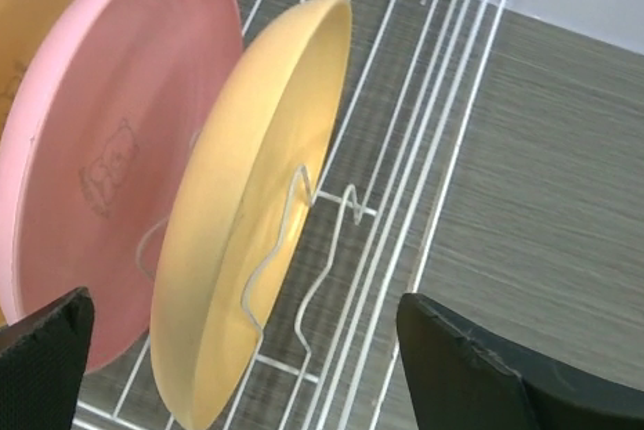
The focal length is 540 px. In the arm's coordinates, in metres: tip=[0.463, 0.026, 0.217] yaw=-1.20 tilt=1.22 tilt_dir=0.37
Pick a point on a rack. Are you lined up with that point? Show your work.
Rack: at (427, 69)
Spot straight below the gripper: (247, 363)
Error right in the picture ~ 0.131 m
Error up in the picture ~ 0.214 m
Picture right, in the arm's axes = (cos(yaw), sin(yaw)) = (cos(-1.20), sin(-1.20)) = (0.362, -0.932)
Picture up, in the arm's axes = (-sin(yaw), cos(yaw)) = (0.932, 0.362)
Move = error right * picture right + error up * picture up = 0.131 * (0.362, -0.932) + 0.214 * (0.932, 0.362) = (0.247, -0.045) m
New position = tip + move = (0.463, 0.026) + (0.247, -0.045) = (0.710, -0.019) m
Length of the move = sqrt(0.247**2 + (-0.045)**2) = 0.251 m
Lined up (within 0.02 m)? 0.251 >= 0.02, so no
